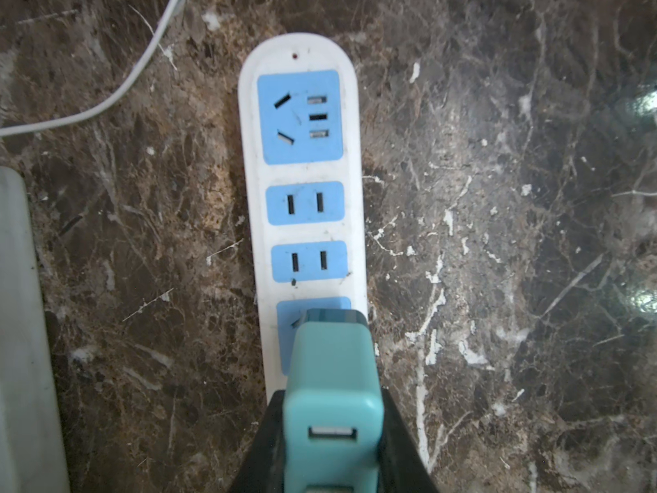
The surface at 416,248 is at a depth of 151 millimetres.
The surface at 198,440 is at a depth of 165 millimetres.
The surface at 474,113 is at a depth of 143 millimetres.
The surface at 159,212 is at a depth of 148 millimetres.
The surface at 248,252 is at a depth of 151 millimetres.
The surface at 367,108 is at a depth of 142 millimetres.
